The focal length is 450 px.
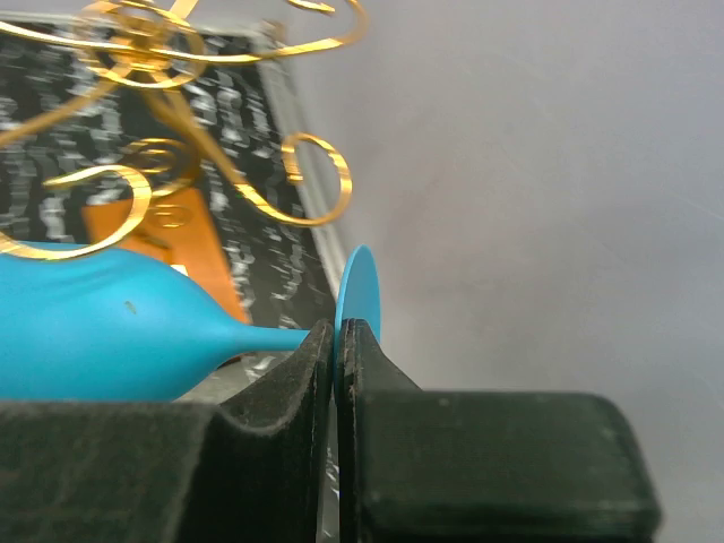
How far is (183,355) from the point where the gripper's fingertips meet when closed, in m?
0.066

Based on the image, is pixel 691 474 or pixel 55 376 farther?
pixel 691 474

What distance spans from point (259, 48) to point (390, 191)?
39.0cm

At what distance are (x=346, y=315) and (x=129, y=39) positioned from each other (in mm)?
177

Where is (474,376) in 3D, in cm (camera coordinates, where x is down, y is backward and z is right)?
(9.3, -41.3, 10.4)

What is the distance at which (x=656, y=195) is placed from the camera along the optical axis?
0.762 ft

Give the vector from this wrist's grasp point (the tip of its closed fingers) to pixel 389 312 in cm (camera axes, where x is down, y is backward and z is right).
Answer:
(2.8, -39.0, 4.0)

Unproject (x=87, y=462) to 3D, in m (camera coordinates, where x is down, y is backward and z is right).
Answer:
(0.013, -0.030, -0.019)

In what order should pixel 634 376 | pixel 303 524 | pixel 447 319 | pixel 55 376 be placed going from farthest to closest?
pixel 447 319, pixel 634 376, pixel 55 376, pixel 303 524

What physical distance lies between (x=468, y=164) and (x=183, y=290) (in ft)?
0.847

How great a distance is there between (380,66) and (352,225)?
0.205m

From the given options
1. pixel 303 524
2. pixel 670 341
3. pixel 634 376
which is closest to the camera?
pixel 303 524

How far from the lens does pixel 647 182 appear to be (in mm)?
235

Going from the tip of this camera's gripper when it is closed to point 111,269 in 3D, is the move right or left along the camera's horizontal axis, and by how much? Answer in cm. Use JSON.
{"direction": "left", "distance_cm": 9.0}

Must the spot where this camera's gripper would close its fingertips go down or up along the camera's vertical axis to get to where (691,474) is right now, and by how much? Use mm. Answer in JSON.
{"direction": "down", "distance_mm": 97}

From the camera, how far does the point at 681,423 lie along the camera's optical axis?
0.819ft

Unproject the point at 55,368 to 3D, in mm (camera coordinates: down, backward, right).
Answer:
(32, -152, -106)

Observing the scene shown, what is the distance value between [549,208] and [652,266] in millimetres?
76

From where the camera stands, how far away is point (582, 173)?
269mm

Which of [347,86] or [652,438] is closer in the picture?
[652,438]

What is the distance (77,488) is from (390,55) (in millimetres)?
472

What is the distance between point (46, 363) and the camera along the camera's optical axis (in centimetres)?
15.1

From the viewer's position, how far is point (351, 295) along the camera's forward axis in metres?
0.158

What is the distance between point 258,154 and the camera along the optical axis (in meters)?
0.605

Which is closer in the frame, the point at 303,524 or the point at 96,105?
the point at 303,524

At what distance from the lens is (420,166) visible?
425 mm

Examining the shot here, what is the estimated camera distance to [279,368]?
0.318 ft
